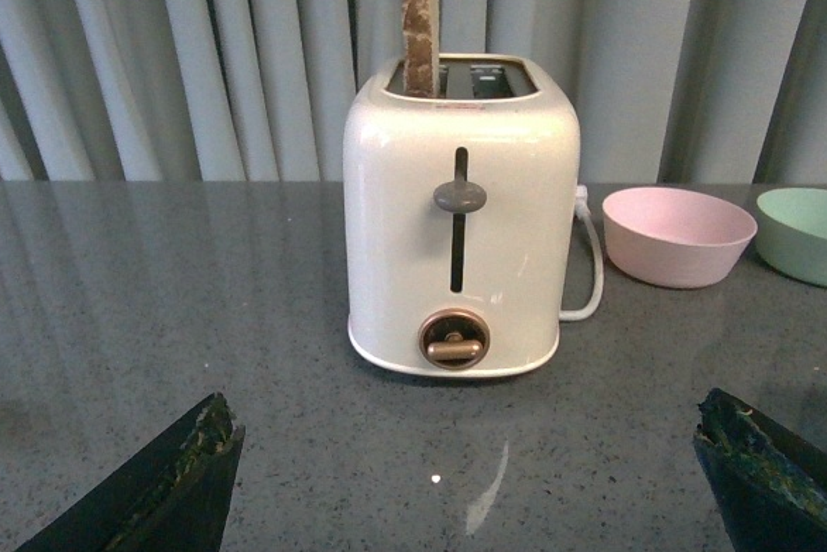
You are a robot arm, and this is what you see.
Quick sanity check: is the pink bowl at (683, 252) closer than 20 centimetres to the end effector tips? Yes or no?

No

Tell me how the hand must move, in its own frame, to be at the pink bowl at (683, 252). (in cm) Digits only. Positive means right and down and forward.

19.6, 11.9, 29.0

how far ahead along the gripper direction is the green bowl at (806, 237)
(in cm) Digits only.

30.8

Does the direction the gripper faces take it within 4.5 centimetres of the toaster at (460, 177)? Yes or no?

Yes

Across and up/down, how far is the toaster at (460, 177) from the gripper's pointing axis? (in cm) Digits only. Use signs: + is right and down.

1.7, 2.2

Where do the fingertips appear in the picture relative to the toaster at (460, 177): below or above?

Below

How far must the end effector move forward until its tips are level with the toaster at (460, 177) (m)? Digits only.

0.179

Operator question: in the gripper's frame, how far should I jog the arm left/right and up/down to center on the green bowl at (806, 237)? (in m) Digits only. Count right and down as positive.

0.297, 0.116

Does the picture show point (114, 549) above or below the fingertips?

Below

